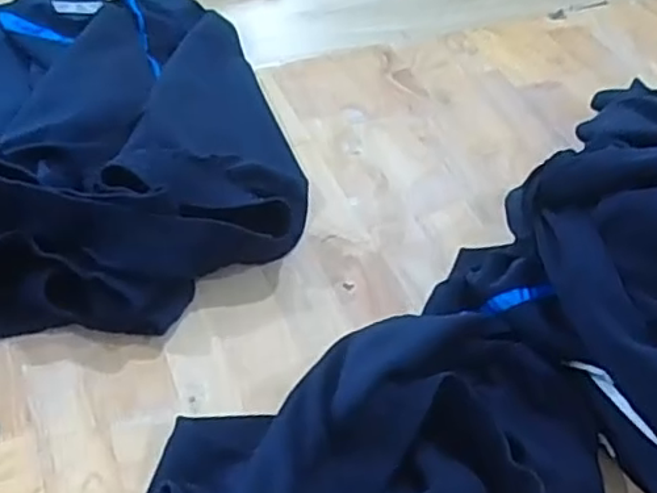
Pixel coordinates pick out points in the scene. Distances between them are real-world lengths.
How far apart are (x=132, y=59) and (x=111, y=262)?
0.969 ft

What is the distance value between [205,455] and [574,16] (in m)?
0.719

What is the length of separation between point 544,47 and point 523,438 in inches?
21.01

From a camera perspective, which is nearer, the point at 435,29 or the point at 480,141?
the point at 480,141

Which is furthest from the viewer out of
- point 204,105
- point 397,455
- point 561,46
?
point 561,46

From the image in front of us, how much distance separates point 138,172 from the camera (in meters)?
0.558

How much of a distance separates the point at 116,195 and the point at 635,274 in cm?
36.6

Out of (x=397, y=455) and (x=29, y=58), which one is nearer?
(x=397, y=455)

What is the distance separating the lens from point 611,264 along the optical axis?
50.6 cm

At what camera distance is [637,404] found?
0.483 meters

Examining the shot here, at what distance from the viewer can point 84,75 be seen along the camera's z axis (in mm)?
717

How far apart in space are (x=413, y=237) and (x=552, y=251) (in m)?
0.148

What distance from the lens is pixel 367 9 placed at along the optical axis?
92.4 cm

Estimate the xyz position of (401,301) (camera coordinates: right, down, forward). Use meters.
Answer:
(0.059, 0.045, 0.602)

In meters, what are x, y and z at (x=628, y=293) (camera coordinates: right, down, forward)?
(0.202, 0.032, 0.493)

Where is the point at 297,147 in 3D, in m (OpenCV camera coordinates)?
(-0.030, -0.096, 0.724)

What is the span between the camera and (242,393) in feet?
1.781

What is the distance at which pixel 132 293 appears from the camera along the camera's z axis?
534mm

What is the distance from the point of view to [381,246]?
0.644 metres

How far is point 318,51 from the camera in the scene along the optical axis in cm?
85.4

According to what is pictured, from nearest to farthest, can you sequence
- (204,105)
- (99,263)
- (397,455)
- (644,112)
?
(397,455), (99,263), (644,112), (204,105)

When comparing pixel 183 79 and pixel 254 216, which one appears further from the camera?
pixel 183 79

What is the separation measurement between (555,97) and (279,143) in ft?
1.012
